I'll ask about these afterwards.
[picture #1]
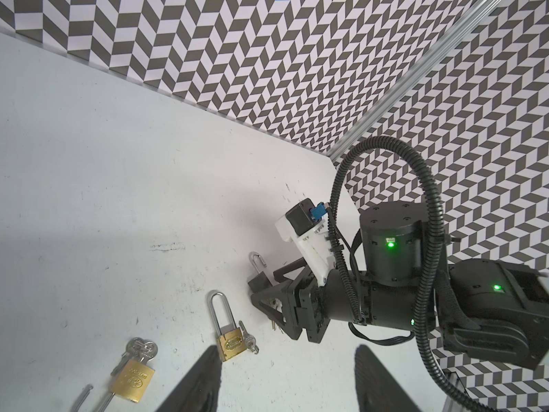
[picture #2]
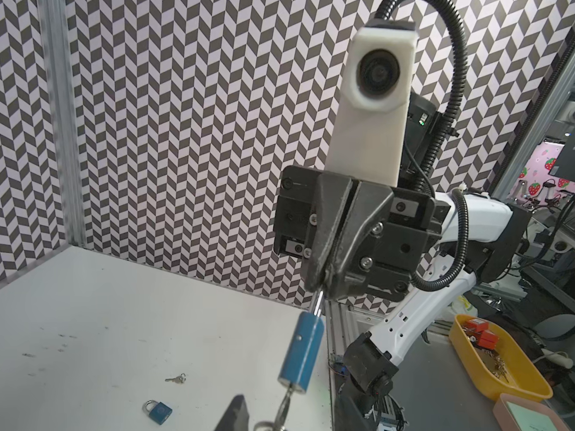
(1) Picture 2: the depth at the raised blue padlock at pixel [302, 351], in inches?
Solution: 3.6 in from the camera.
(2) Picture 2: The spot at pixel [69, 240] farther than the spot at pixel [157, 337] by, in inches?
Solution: 8.8 in behind.
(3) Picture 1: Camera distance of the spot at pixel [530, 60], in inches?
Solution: It's 20.6 in away.
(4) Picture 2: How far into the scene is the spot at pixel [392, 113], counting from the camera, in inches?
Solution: 6.4 in or so.
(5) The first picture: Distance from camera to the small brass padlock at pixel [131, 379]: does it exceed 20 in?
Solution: No
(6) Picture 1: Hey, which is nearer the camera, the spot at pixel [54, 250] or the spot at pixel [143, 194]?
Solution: The closer one is the spot at pixel [54, 250].
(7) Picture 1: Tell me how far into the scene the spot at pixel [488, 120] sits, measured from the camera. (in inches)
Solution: Somewhere near 22.4 in.
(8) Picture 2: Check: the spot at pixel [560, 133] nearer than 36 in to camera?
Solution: Yes
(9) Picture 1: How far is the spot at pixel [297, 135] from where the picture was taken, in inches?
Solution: 28.5 in, roughly.
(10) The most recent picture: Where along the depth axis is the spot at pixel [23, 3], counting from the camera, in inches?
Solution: 22.5 in.
